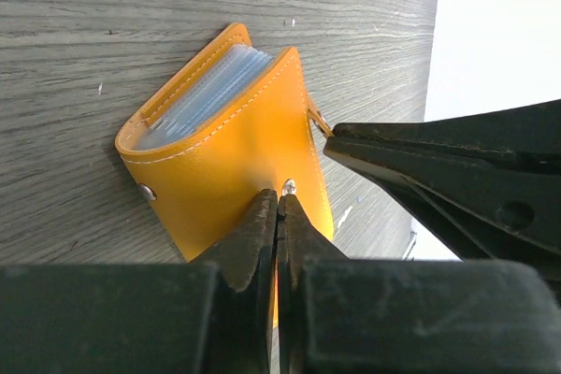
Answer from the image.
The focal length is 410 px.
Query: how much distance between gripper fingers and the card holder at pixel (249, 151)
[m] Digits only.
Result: 0.027
